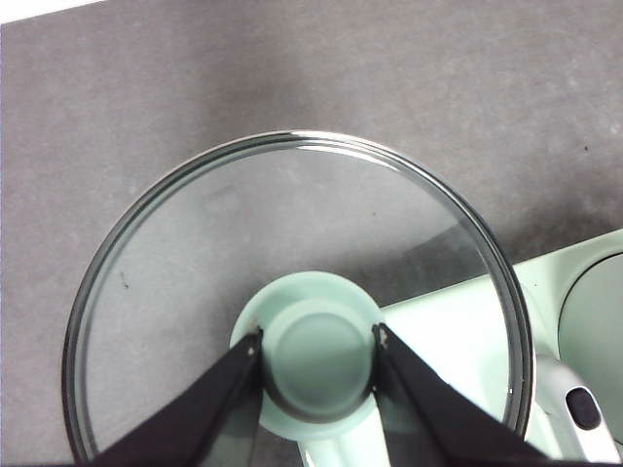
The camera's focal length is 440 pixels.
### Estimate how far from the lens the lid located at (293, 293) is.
11.8cm.

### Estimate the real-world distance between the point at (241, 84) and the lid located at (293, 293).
36.3cm.

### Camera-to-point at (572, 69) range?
46.1cm.

